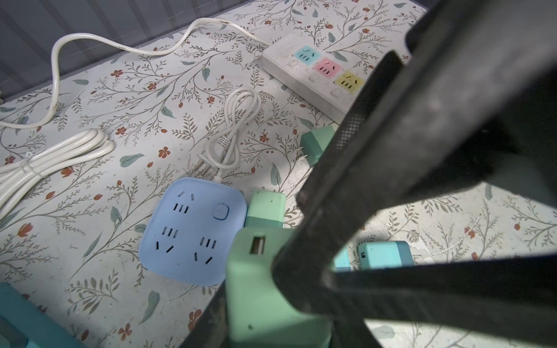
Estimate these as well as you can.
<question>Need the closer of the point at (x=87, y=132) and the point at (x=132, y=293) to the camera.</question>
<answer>the point at (x=132, y=293)</answer>
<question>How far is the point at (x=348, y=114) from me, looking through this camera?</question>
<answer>8.9 cm</answer>
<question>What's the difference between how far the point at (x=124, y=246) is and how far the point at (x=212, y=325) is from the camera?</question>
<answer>16.1 cm</answer>
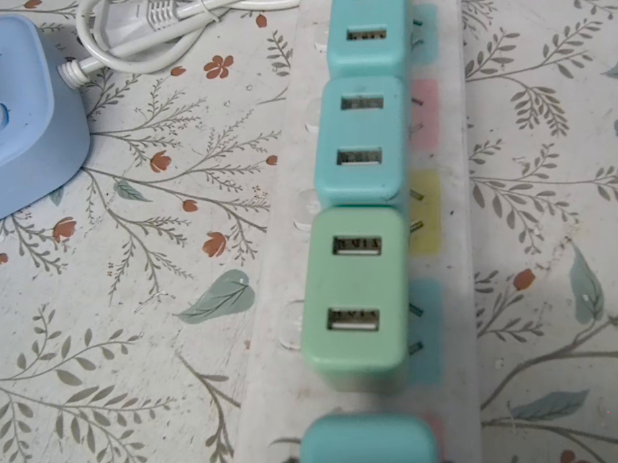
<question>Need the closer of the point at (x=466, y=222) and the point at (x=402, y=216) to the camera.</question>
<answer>the point at (x=402, y=216)</answer>
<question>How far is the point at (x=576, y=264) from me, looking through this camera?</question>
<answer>17.0 cm</answer>
